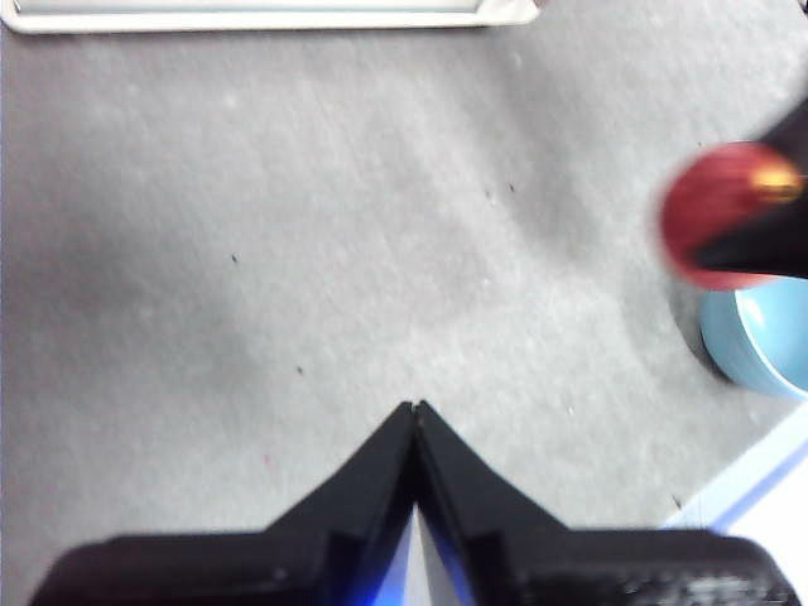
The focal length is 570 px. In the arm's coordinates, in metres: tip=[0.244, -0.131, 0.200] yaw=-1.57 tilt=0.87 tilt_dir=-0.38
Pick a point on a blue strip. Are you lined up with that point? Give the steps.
Blue strip: pixel (761, 489)
Where the gripper would land if lowered straight down: (262, 514)
Gap right in the picture ≈ 0.371 m
Gap up in the picture ≈ 0.028 m
Picture right, in the arm's axes = (cos(yaw), sin(yaw)) = (cos(-1.57), sin(-1.57)) = (0.001, -1.000)
Picture up, in the arm's axes = (-sin(yaw), cos(yaw)) = (1.000, 0.001)
Move = gap right × picture right + gap up × picture up = 0.371 × (0.001, -1.000) + 0.028 × (1.000, 0.001) = (0.028, -0.371) m
Target = tip + move = (0.244, -0.131) + (0.028, -0.371) = (0.272, -0.502) m
Length of the move = √(0.028² + (-0.371)²) = 0.372 m
Lined up (within 0.02 m)? 0.372 ≥ 0.02, so no
